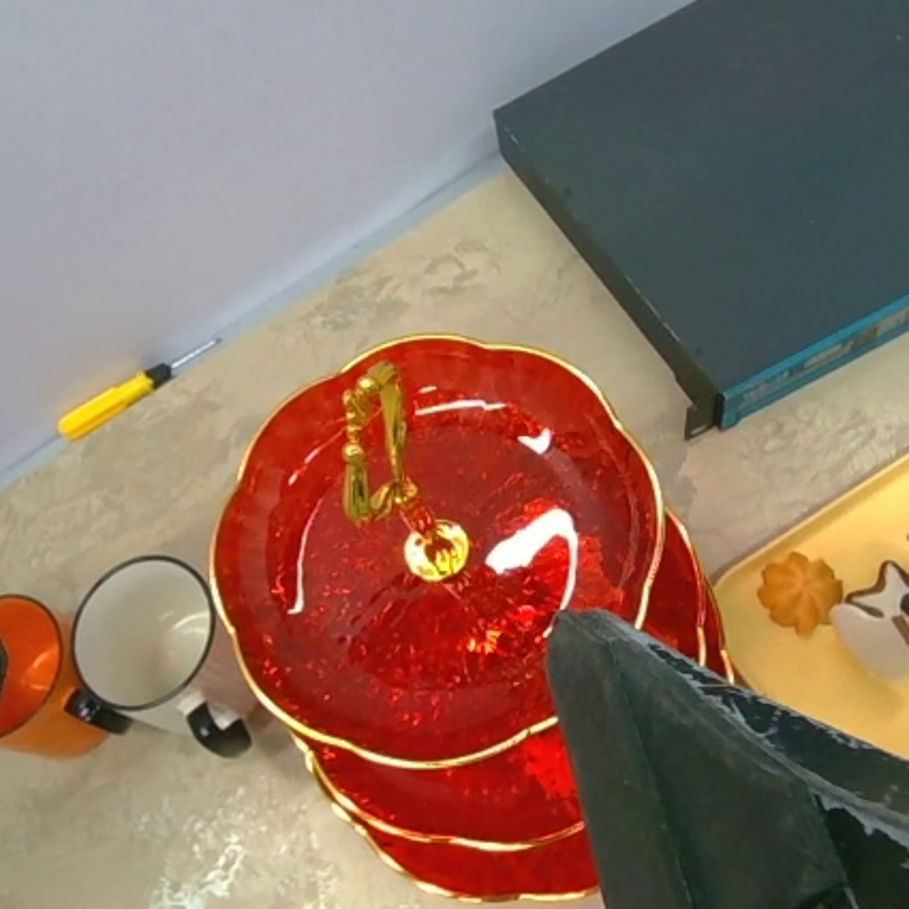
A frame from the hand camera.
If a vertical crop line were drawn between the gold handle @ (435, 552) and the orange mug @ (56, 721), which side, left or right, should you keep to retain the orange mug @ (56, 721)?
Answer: left
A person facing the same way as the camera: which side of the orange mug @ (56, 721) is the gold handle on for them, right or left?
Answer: right
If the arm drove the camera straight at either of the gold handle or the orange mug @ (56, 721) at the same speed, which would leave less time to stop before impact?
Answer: the gold handle
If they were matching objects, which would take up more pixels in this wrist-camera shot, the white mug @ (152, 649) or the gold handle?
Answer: the gold handle
